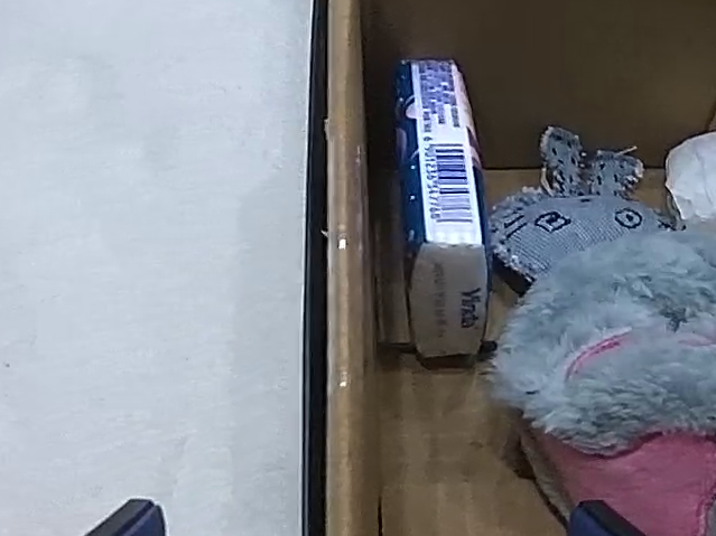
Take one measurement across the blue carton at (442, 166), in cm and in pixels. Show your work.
Real size: about 8.7 cm
Edges: (439, 61), (450, 363)
Apparent size = sqrt((450 - 439)^2 + (363 - 61)^2) = 302 px
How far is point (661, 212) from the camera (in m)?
0.255
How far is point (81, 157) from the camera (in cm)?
31.5
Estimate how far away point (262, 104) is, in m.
0.320
